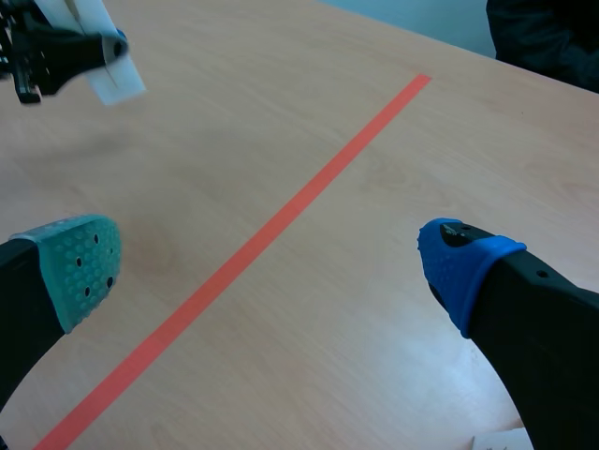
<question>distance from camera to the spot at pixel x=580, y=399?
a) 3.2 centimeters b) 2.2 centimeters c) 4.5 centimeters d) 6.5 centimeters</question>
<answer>d</answer>
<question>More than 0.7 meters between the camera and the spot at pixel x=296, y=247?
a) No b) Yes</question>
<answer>a</answer>
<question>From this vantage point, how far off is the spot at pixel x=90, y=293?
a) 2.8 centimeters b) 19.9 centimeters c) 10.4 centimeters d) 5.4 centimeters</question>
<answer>c</answer>
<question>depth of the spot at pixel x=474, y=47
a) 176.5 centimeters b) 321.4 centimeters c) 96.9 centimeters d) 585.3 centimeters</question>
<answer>c</answer>
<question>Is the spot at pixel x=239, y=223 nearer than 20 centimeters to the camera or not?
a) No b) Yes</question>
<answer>a</answer>
